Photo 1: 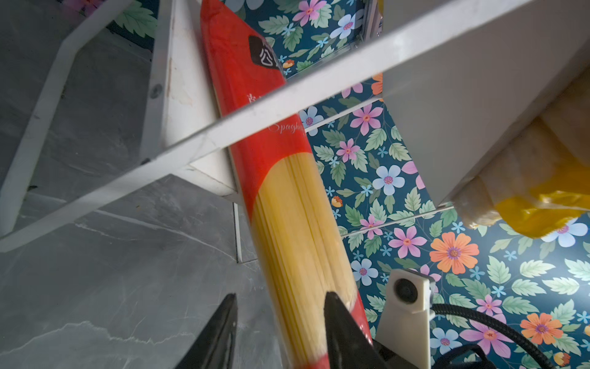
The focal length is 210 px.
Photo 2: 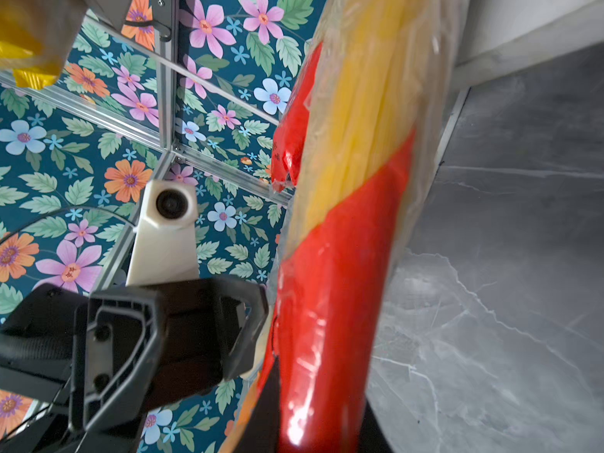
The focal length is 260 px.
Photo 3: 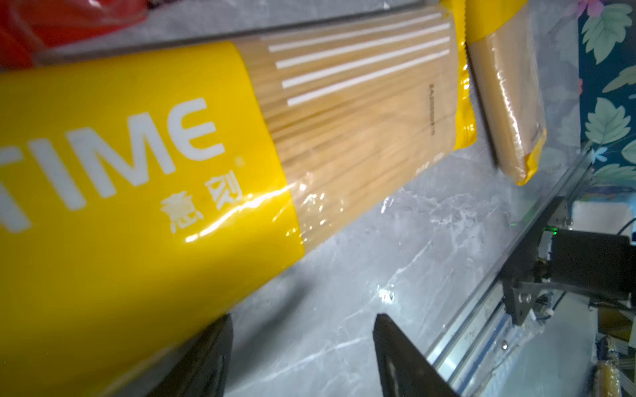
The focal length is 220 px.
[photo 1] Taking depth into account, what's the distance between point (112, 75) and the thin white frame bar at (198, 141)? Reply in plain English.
The distance is about 11.1 inches.
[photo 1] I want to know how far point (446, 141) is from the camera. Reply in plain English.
Roughly 7.8 inches.
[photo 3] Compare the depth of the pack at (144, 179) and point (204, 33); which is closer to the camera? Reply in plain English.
The pack at (144, 179).
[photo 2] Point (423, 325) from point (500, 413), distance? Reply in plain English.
roughly 3.3 inches
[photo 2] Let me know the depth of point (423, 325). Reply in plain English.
Its depth is about 10.0 inches.
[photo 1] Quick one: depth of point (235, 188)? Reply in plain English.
Roughly 5.1 inches from the viewpoint.
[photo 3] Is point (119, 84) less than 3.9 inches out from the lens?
yep
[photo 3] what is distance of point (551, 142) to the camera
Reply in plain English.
12.0 inches, roughly.
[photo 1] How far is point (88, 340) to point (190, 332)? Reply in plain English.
About 4.2 inches, straight-line.
